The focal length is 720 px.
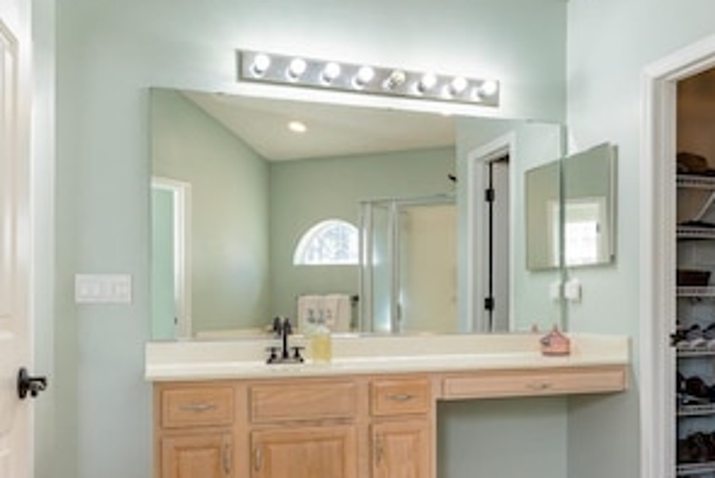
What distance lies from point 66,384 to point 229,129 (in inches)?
50.9

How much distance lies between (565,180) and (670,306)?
936 mm

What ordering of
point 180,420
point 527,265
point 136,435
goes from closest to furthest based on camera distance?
point 180,420 < point 136,435 < point 527,265

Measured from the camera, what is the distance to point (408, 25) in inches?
146

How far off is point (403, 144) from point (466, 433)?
1480mm

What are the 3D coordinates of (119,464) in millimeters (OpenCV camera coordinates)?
(-1002, 973, 3120)

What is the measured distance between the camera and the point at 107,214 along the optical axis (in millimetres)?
3220

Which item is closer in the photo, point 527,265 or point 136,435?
point 136,435

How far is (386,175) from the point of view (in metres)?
3.62

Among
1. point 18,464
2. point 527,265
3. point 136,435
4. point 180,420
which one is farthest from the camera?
point 527,265

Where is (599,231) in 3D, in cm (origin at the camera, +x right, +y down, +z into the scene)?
(119, -3, 344)

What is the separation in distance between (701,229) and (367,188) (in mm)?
1958

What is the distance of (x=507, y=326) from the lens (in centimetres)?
365

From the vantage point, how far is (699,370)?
4045 mm

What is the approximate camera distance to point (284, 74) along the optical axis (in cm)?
350

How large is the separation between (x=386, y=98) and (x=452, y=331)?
1.18 meters

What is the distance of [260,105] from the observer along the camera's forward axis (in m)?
3.46

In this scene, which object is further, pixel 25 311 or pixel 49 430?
pixel 49 430

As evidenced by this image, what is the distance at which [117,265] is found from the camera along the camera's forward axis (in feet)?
10.5

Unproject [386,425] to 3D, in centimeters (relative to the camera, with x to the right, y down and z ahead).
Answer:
(12, 77, 288)

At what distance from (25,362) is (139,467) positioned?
170 centimetres

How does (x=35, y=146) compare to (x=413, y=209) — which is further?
(x=413, y=209)

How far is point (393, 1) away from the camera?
369cm
